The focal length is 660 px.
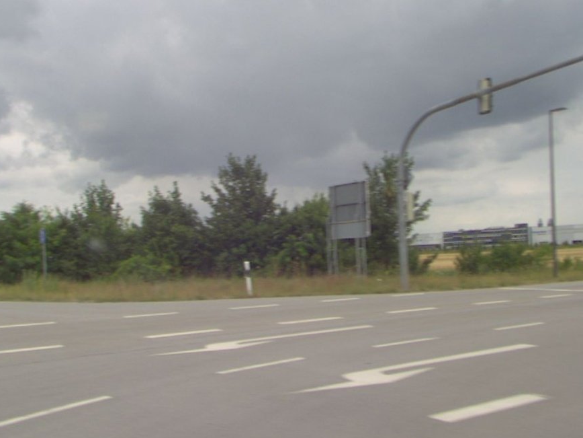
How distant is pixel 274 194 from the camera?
36091mm

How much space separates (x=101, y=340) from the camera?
10.7 meters

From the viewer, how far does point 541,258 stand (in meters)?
35.2

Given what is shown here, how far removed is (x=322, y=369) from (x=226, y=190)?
28.5 metres

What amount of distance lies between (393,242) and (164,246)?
11754 mm

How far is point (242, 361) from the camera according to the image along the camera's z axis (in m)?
8.50

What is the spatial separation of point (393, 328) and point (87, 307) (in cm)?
925

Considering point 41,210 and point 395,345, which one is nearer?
point 395,345

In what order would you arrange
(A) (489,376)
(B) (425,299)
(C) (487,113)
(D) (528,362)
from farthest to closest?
(C) (487,113), (B) (425,299), (D) (528,362), (A) (489,376)

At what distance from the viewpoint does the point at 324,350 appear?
30.7ft

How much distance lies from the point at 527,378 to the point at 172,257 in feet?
89.7

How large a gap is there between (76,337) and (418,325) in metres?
6.21

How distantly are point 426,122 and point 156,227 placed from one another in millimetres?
17743

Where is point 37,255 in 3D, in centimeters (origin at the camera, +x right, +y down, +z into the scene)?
(-1290, 175, 3265)

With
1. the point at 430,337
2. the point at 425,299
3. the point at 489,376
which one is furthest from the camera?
the point at 425,299

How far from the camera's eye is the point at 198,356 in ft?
29.4

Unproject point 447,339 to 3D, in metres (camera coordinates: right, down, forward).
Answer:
(2.43, 1.81, 10.41)

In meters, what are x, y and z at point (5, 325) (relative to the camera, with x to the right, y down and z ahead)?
(-5.82, 2.09, 13.02)

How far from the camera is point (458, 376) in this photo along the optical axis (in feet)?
24.5

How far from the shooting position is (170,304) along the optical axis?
1817cm

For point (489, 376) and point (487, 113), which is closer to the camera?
point (489, 376)

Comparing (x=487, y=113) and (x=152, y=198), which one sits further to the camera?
(x=152, y=198)

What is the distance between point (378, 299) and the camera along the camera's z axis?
62.4ft
